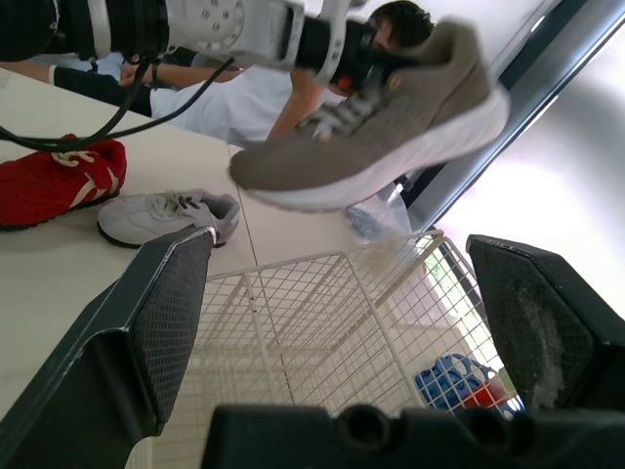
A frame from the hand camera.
The direct distance between the surface at [496, 314] and the surface at [75, 49] works out to 29.8 cm.
The distance between the lens and the surface at [75, 49] is 25.5 cm.
The estimated depth of the surface at [71, 21] from the camera is 24.3 cm.
The surface at [496, 314] appears at a camera distance of 8.6 cm.
By my estimate, the surface at [161, 309] is 6.9 cm from the camera.
